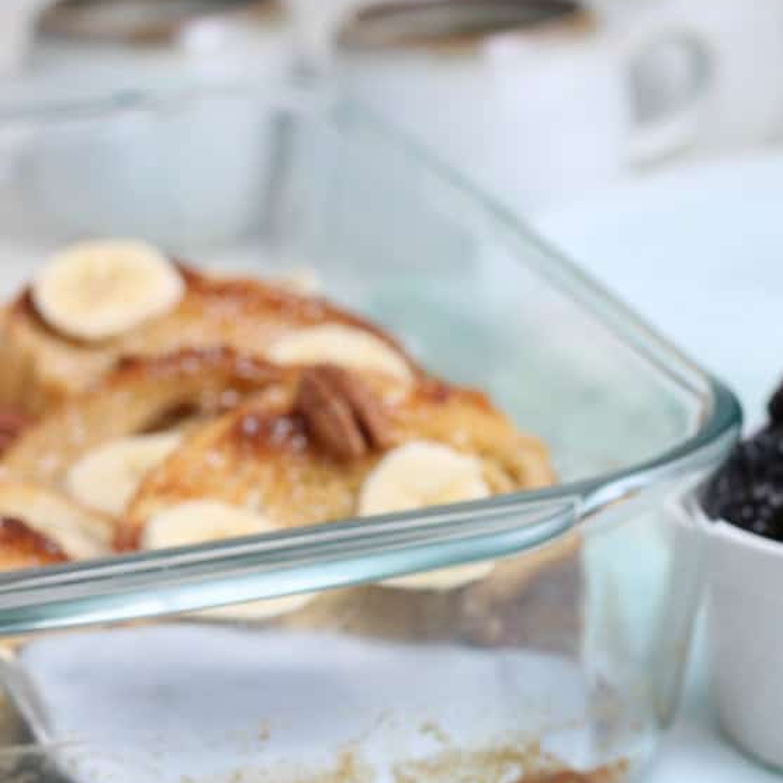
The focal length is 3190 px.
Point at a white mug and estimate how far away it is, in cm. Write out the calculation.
Location: (525, 86)
Endpoints: (335, 54), (697, 113)
Apparent size = √((697 - 335)² + (113 - 54)²) = 367 px
Actual size ≈ 11.2 cm
Distance = focal length × actual size / apparent size = 3190 × 11.2 / 367 = 97.4 cm
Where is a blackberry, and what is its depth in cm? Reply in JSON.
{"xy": [780, 478], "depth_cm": 65.7}
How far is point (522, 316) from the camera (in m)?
0.820
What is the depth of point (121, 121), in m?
0.950
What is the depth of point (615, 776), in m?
0.652
